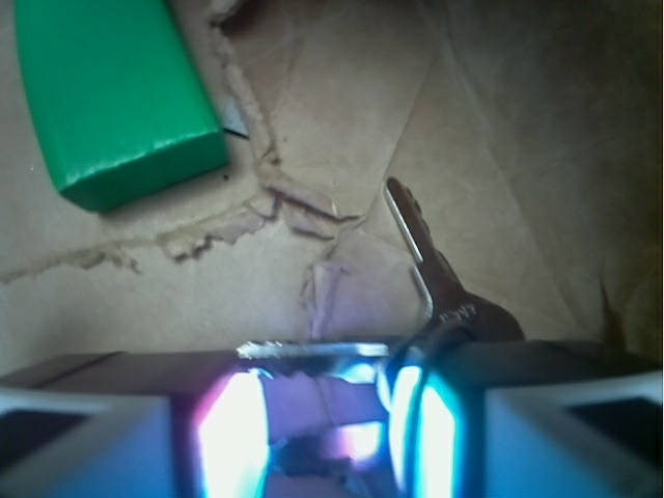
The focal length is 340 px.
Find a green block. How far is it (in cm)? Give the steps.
Pixel: (128, 127)
Edge pixels: (31, 115), (189, 59)
Apparent size = √((189 − 31)² + (115 − 59)²) = 168 px
Real size ≈ 2.9 cm
Distance = focal length × real size ÷ apparent size = 340 × 2.9 ÷ 168 = 5.9 cm
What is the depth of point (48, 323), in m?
0.06
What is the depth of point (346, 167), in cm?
7.5
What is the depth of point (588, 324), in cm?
7.4
